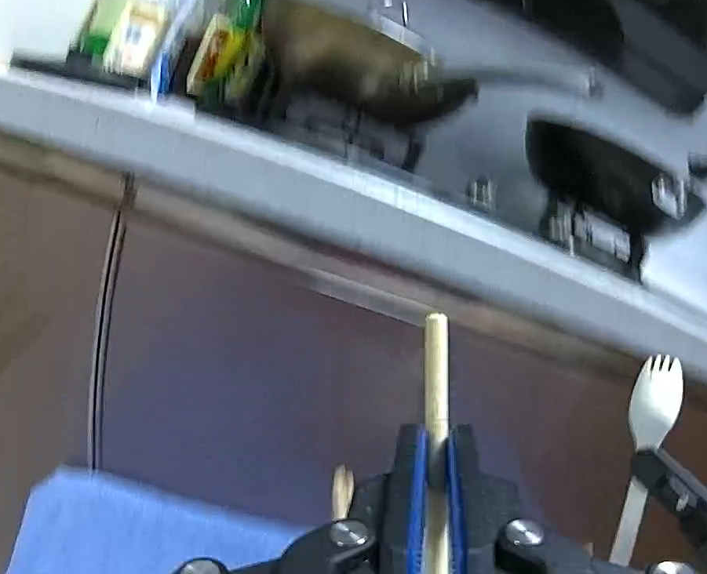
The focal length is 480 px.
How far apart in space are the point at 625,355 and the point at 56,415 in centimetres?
54.6

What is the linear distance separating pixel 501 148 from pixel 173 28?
0.64 metres

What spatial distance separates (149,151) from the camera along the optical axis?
32.0cm

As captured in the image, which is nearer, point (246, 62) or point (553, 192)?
point (553, 192)

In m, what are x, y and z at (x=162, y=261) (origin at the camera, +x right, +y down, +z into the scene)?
(-0.149, -0.021, 0.354)

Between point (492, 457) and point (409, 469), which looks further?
point (492, 457)

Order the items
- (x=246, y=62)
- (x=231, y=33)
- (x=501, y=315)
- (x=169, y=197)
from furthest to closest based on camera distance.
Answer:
(x=246, y=62) > (x=231, y=33) > (x=501, y=315) > (x=169, y=197)

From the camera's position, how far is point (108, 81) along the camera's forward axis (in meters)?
0.38

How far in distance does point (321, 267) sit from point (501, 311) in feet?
0.48

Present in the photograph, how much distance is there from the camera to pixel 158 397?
1.281 feet

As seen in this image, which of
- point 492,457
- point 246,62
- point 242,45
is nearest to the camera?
point 492,457

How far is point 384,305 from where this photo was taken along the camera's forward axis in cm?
36.9

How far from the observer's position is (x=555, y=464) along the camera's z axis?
16.95 inches

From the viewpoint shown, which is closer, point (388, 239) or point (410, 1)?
point (388, 239)

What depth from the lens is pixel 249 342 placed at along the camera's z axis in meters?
0.38

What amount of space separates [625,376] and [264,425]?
0.34m

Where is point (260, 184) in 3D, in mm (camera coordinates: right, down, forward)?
(-66, -72, 331)

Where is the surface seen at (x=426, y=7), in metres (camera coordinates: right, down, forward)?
(0.115, -0.526, 0.788)

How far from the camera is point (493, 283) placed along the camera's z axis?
0.36 metres

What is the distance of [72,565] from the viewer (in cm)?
29.9

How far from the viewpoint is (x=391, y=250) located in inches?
13.69

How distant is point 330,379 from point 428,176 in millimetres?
607

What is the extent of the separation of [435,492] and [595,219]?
610 mm
